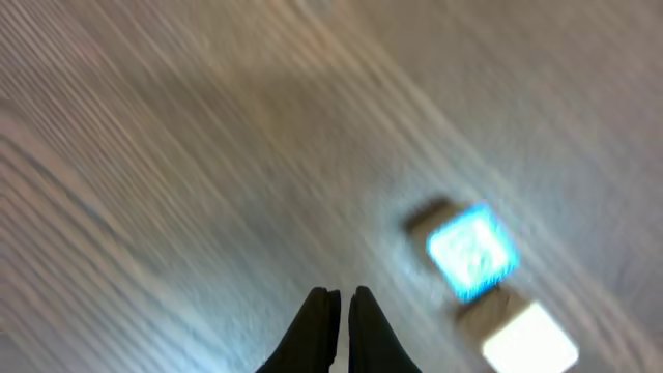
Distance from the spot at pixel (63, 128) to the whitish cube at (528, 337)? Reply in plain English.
Straight line: 9.6 inches.
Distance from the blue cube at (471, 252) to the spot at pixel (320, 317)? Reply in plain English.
Straight line: 3.7 inches.
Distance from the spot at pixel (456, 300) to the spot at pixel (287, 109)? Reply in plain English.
Straight line: 5.1 inches.
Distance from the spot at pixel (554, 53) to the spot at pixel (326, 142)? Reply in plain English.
Straight line: 4.9 inches.
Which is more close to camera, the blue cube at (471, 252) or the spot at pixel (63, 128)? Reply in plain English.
The blue cube at (471, 252), by the look of it.
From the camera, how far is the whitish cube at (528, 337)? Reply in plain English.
Estimated at 5.5 inches.
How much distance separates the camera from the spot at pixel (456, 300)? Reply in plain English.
The depth is 6.6 inches.
